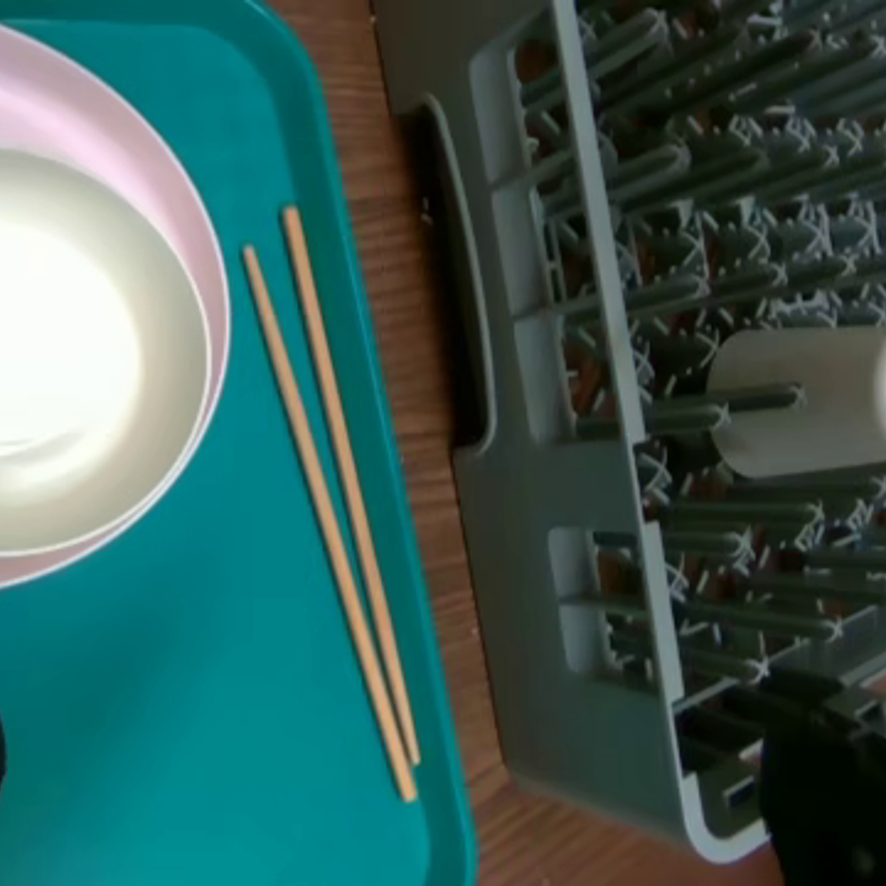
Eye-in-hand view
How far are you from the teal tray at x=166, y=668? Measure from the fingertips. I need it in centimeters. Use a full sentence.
Right now, the teal tray is 22.0 cm from the gripper tips.

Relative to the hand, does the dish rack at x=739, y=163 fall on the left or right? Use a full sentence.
In the photo, the dish rack is found to the right of the gripper.

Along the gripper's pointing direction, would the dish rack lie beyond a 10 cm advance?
Yes.

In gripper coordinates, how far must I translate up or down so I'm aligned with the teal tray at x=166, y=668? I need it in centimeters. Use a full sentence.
In the gripper's frame, the vertical correction needed to align with the teal tray at x=166, y=668 is 13.1 cm down.

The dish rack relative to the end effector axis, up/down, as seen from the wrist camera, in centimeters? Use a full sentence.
Aligning the fingers with the dish rack, as seen in the wrist camera, takes a vertical move of 2.9 cm up.

